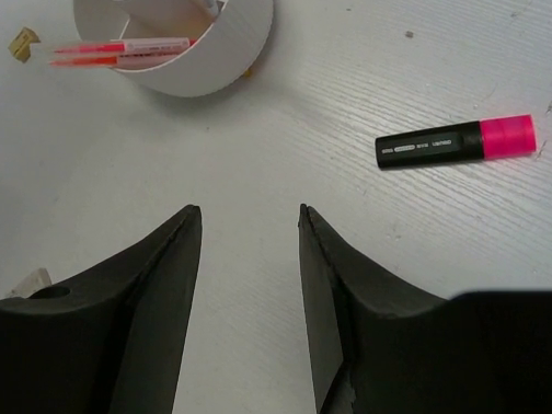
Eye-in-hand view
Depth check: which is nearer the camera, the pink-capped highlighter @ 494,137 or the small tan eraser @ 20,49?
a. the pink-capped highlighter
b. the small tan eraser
a
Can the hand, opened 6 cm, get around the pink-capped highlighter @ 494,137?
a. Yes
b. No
a
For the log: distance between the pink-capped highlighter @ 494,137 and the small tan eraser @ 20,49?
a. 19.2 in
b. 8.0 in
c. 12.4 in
a
